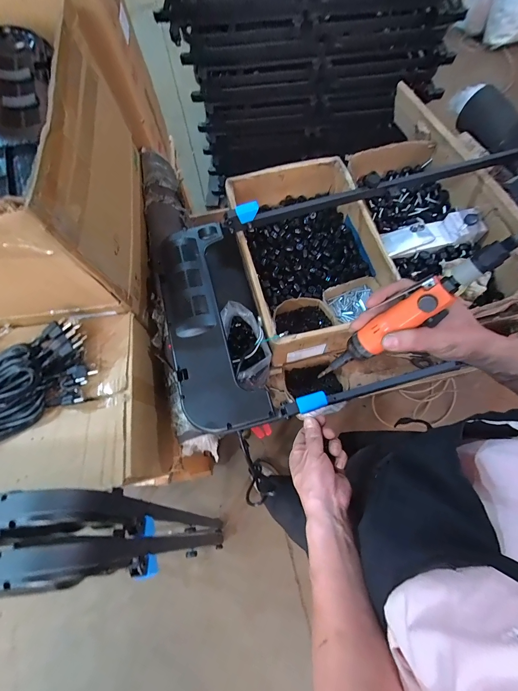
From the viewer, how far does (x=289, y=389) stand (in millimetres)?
817

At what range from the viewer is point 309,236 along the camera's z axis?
36.85 inches

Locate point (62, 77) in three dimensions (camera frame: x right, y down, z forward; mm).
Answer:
(-332, -451, 508)

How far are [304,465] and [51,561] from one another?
1.151 ft

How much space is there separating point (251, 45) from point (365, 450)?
1.653 meters

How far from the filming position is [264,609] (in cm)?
122.7

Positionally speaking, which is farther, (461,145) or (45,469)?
(461,145)

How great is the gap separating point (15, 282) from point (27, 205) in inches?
8.48

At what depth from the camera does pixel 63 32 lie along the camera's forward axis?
55.1 cm

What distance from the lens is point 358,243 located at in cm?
88.5

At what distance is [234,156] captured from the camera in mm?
1584

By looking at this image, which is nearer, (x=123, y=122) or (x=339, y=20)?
(x=123, y=122)

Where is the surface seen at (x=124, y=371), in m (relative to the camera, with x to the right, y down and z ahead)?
(-0.270, 0.052, 0.606)

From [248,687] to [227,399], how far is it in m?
1.256

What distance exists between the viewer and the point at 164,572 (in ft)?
4.233

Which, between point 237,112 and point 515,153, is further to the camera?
point 237,112

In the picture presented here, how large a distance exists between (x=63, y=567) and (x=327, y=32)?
1.886 m

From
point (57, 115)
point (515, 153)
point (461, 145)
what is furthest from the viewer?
point (461, 145)

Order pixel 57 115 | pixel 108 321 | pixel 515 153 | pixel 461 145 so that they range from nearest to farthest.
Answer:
pixel 57 115, pixel 108 321, pixel 515 153, pixel 461 145

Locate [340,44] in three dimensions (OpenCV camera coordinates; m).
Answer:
(0.339, -1.255, 1.256)

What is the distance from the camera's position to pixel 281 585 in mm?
1279

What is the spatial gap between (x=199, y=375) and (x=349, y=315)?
458mm

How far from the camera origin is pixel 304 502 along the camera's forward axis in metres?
0.429
